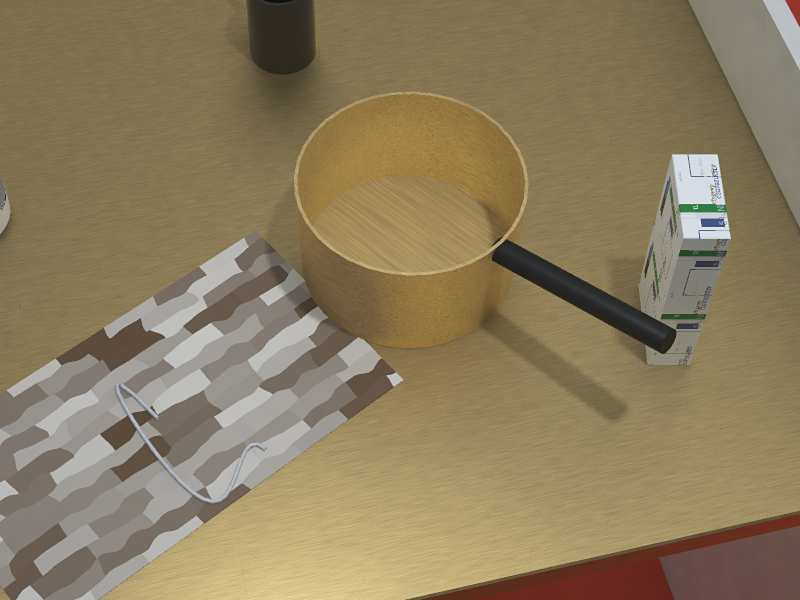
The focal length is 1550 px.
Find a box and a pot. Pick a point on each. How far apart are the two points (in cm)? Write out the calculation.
Box: pixel (685, 253), depth ≈ 122.0 cm
Pot: pixel (426, 217), depth ≈ 143.7 cm
Difference in the image plane ≈ 20.4 cm
Depth difference = 143.7 - 122.0 = 21.7 cm
Distance = √(difference in the image plane² + depth difference²) = √(20.4² + 21.7²) = 29.8 cm
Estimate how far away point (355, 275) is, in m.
1.285
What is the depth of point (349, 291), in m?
1.311
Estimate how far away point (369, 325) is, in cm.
134.1
